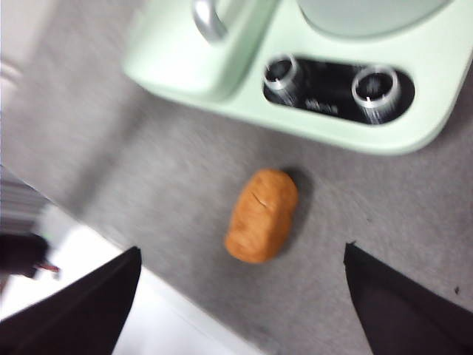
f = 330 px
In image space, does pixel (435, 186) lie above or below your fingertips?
Above.

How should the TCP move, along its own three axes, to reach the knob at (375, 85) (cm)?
Right: 10 centimeters, up: 4 centimeters and forward: 16 centimeters.

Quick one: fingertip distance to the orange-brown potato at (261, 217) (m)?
About 0.18 meters.

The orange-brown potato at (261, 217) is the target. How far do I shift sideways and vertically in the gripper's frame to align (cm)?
Right: 2 centimeters and down: 7 centimeters.

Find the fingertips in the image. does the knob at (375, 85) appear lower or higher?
Higher.

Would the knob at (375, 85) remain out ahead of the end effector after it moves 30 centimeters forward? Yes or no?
No.

